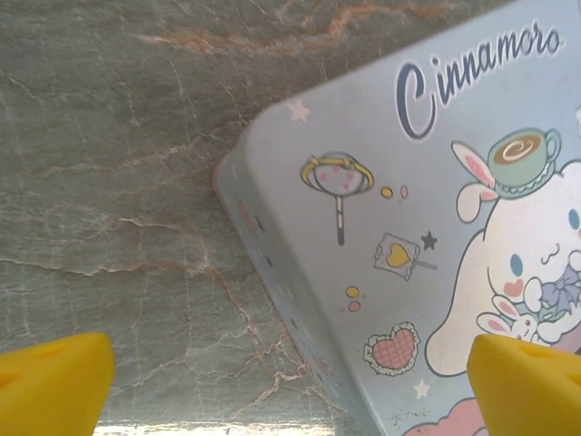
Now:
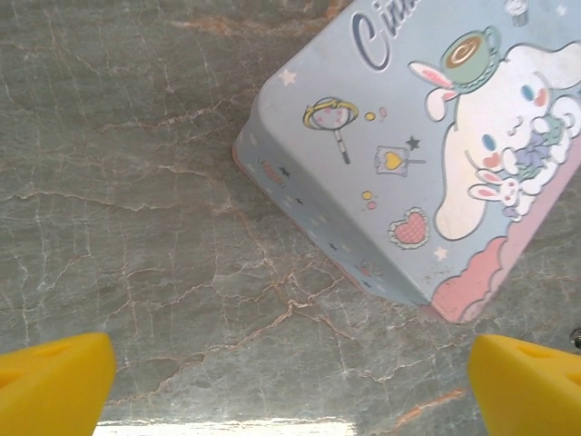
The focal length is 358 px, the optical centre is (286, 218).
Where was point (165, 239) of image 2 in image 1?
[127, 309]
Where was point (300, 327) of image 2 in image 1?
[287, 403]
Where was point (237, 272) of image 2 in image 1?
[215, 344]
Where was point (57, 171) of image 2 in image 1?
out of view
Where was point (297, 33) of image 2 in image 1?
[294, 52]
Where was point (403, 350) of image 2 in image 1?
hidden
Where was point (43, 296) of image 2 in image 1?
out of view
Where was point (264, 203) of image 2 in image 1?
[249, 259]
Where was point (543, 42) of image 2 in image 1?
out of view
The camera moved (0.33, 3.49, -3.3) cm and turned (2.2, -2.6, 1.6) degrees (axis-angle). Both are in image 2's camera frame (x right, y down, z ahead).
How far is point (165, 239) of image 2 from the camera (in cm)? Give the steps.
Same point in image 1: (127, 309)
Lens distortion: small
Corrected for the turn = (127, 309) rotated by (-2.2, 2.6, -1.6) degrees = (147, 326)
Parallax in y = 326 - 239 = 87 px
Pixels from centre = 326 - 218 = 108 px
Depth = (focal length · move down - pixels from centre · move ahead) / parallax = (358 · 3.49 - 108 · (-3.3)) / 87 = (1249.42 - (-356.4)) / 87 = 1605.82 / 87 = 18.5 cm
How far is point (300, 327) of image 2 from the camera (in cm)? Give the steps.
Same point in image 1: (287, 403)
Lens distortion: small
Corrected for the turn = (287, 403) rotated by (-2.2, 2.6, -1.6) degrees = (309, 421)
Parallax in y = 421 - 327 = 94 px
Pixels from centre = 421 - 218 = 203 px
Depth = (focal length · move down - pixels from centre · move ahead) / parallax = (358 · 3.49 - 203 · (-3.3)) / 94 = (1249.42 - (-669.9)) / 94 = 1919.32 / 94 = 20.4 cm
